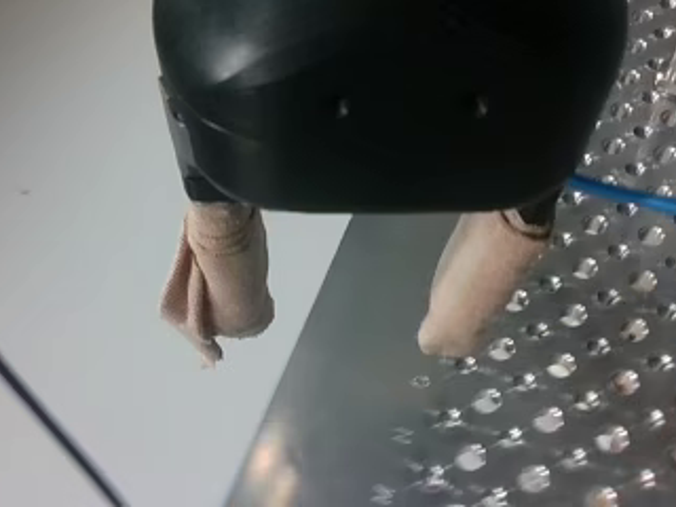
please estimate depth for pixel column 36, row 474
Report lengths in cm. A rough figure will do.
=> 23 cm
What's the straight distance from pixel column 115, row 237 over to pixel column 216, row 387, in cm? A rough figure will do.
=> 9 cm
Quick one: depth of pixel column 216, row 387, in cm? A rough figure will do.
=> 24 cm
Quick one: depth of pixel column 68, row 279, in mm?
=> 272 mm
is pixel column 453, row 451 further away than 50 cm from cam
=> no
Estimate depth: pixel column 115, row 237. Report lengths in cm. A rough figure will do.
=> 28 cm
